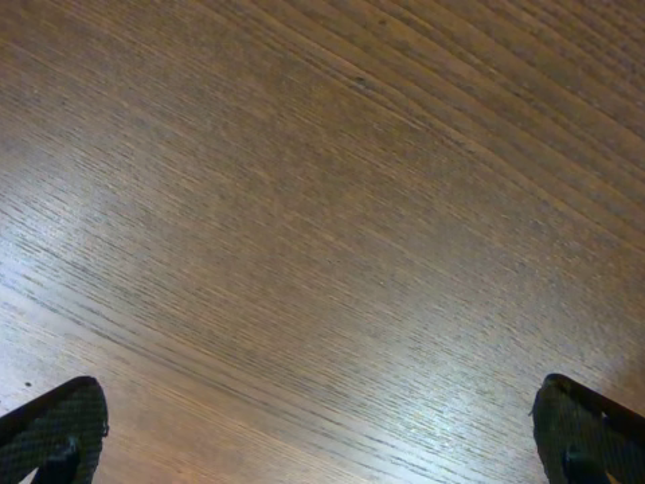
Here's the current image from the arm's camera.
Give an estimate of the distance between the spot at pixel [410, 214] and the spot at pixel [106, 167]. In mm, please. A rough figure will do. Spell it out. One hundred twenty-nine millimetres
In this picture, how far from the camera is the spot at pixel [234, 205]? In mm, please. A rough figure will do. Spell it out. One hundred eighty-five millimetres
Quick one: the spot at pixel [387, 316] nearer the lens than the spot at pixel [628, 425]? Nope
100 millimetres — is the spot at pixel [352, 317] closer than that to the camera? Nope
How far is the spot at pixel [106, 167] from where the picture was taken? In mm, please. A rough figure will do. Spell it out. One hundred eighty-six millimetres
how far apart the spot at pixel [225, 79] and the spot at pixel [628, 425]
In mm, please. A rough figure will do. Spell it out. One hundred fifty-seven millimetres
